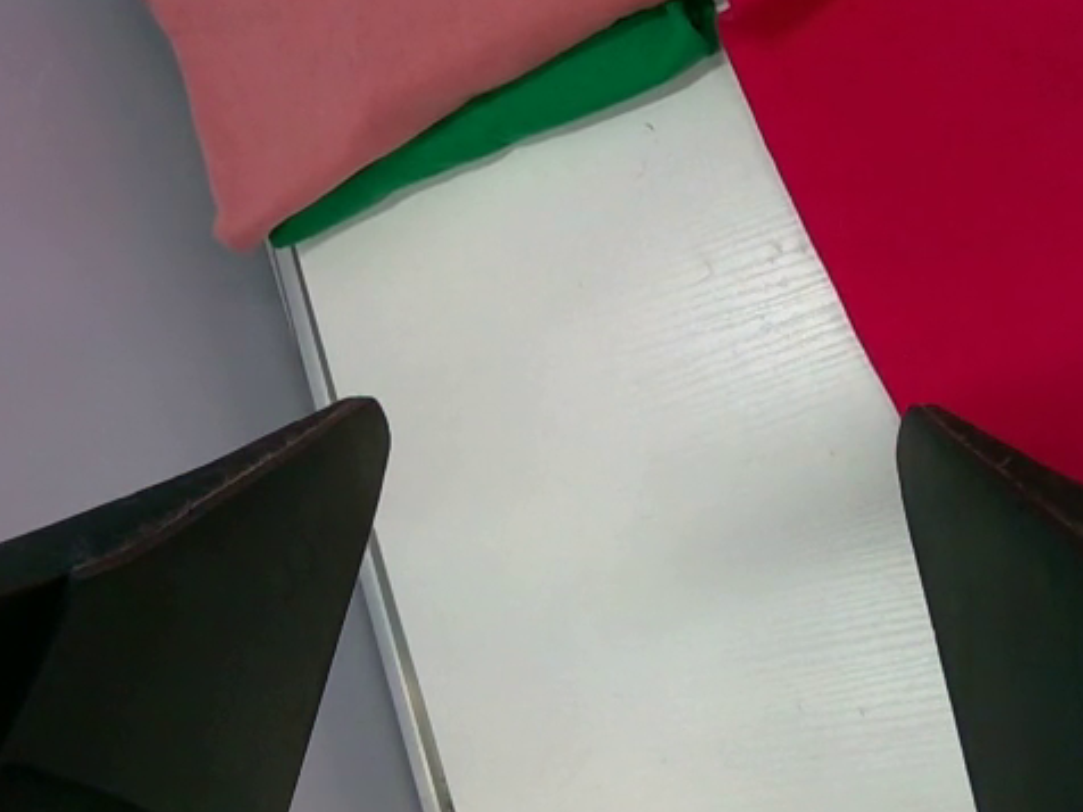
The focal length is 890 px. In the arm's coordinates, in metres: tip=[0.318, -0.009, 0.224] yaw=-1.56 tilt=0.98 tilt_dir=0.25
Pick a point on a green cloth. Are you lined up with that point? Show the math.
Green cloth: pixel (660, 42)
Where the gripper would land if lowered vertically: (841, 389)
Error right in the image ≈ -0.065 m
Error up in the image ≈ 0.136 m
Image right, in the arm's axes = (cos(yaw), sin(yaw)) = (cos(-1.56), sin(-1.56)) = (0.011, -1.000)
Image up, in the arm's axes = (-sin(yaw), cos(yaw)) = (1.000, 0.011)
Move = error right × image right + error up × image up = -0.065 × (0.011, -1.000) + 0.136 × (1.000, 0.011) = (0.135, 0.066) m
Goal = tip + move = (0.318, -0.009) + (0.135, 0.066) = (0.453, 0.057) m
Distance to move = √(0.135² + 0.066²) = 0.150 m
Lined up (within 0.02 m)? 0.150 ≥ 0.02, so no
